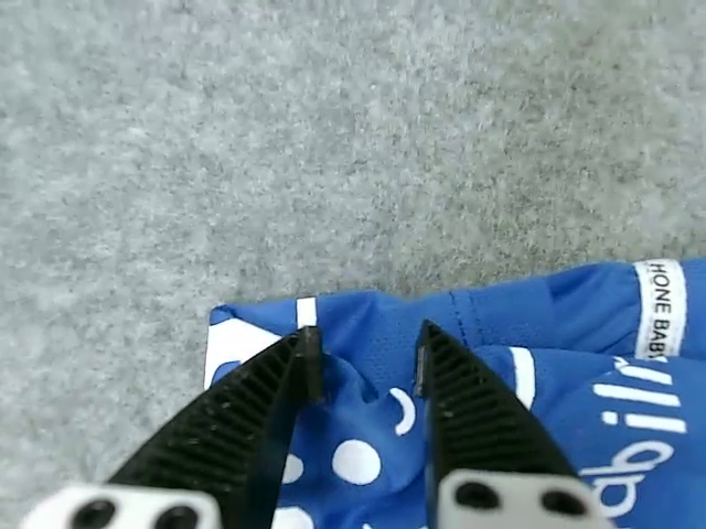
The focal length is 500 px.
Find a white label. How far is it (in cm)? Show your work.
Location: (663, 308)
Edges: (642, 309), (687, 308)
Size in pixels = √((687 - 642)² + (309 - 308)²) = 45 px
True size ≈ 1.1 cm
Distance from the camera = focal length · true size / size in pixels = 500 · 1.1 / 45 = 12.2 cm
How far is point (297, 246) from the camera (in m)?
0.139
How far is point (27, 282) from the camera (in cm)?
13.3
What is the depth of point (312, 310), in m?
0.129
